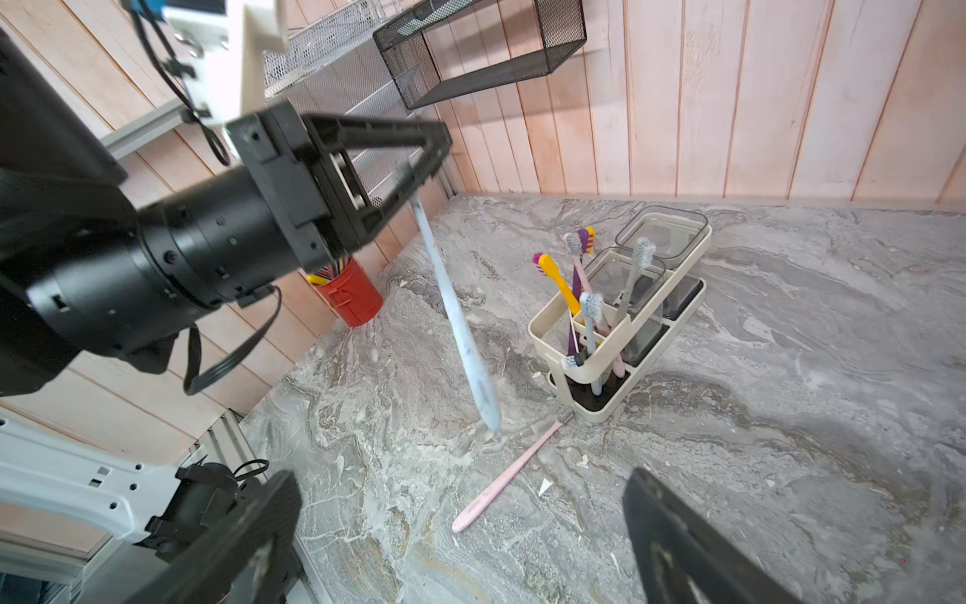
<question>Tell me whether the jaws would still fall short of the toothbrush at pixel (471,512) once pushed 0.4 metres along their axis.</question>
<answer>no</answer>
